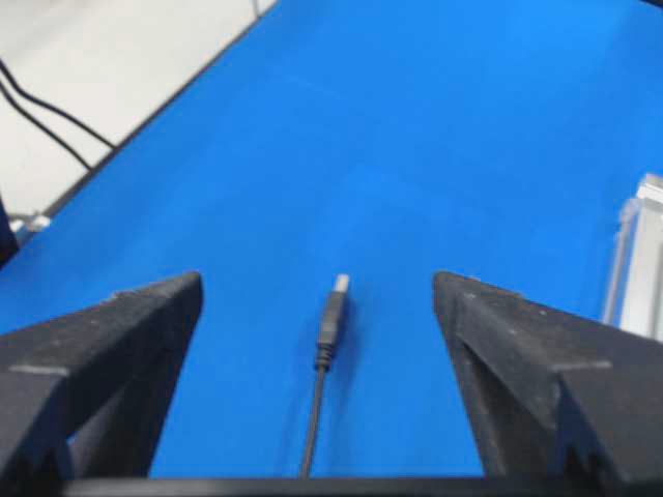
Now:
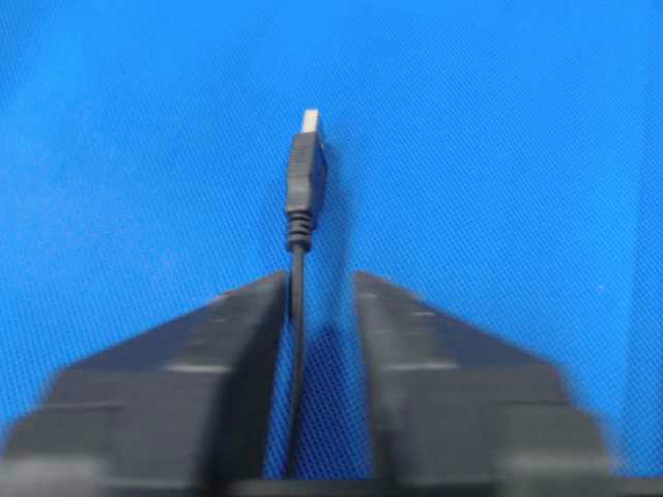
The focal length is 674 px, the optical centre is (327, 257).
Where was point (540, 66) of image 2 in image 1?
[513, 277]
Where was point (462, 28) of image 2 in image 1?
[463, 240]
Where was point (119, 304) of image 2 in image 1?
[200, 392]
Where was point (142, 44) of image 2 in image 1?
[239, 212]
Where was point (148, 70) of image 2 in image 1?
[241, 232]
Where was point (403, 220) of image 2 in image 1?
[401, 368]
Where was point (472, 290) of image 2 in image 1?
[441, 426]
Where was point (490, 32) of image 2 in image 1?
[482, 246]
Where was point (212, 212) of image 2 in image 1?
[271, 340]
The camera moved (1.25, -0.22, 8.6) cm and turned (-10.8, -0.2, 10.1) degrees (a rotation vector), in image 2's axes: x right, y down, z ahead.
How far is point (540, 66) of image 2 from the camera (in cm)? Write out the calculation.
In image 1: (513, 277)
Lens distortion: small
Corrected for the turn = (513, 277) rotated by (10.8, 0.2, -10.1) degrees = (508, 116)
Shift in y = 116 - 66 = 50 px
Pixels from centre = 116 - 257 = -141 px
Depth = (focal length * move down - pixels from centre * move ahead) / shift = (674 * (-0.22) - (-141) * 8.6) / 50 = (-148.28 - (-1212.6)) / 50 = 1064.32 / 50 = 21.3 cm
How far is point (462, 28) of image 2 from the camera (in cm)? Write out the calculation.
In image 1: (463, 240)
Lens distortion: small
Corrected for the turn = (463, 240) rotated by (10.8, 0.2, -10.1) degrees = (452, 87)
Shift in y = 87 - 28 = 59 px
Pixels from centre = 87 - 257 = -170 px
Depth = (focal length * move down - pixels from centre * move ahead) / shift = (674 * (-0.22) - (-170) * 8.6) / 59 = (-148.28 - (-1462)) / 59 = 1313.72 / 59 = 22.3 cm
